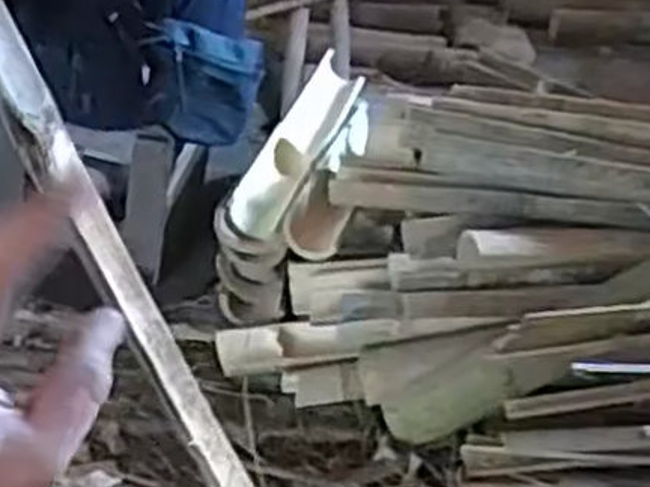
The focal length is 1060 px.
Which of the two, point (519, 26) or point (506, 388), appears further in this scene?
point (519, 26)

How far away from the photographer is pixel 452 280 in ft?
4.482

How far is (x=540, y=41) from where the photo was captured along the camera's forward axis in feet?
9.105

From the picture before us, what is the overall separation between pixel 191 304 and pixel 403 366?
348 millimetres

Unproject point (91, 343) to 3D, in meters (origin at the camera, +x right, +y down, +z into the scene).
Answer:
(-0.089, 0.038, 0.399)

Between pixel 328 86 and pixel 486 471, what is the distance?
0.774 metres

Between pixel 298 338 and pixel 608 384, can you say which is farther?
pixel 298 338

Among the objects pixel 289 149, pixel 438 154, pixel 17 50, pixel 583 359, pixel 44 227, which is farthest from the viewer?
pixel 289 149

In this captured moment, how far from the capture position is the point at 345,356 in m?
1.378

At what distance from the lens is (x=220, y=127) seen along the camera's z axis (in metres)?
1.423

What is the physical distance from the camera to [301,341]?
56.90 inches

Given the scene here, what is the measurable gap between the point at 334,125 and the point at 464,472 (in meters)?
0.651

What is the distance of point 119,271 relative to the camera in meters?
0.469

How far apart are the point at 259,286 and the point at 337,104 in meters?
0.445

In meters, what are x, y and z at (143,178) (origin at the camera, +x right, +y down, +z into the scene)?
(-0.260, -0.094, 1.510)

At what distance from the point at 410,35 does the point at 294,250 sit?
3.951ft

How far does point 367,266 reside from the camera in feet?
4.660

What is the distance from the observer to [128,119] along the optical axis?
1.402m

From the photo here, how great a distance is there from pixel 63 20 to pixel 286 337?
51.6cm

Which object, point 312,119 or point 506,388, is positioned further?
point 312,119

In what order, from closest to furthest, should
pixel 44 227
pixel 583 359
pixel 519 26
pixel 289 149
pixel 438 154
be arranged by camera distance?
pixel 44 227
pixel 583 359
pixel 438 154
pixel 289 149
pixel 519 26

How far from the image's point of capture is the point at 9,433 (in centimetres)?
37.7

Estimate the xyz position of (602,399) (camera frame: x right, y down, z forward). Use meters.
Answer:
(0.333, 0.187, 1.298)
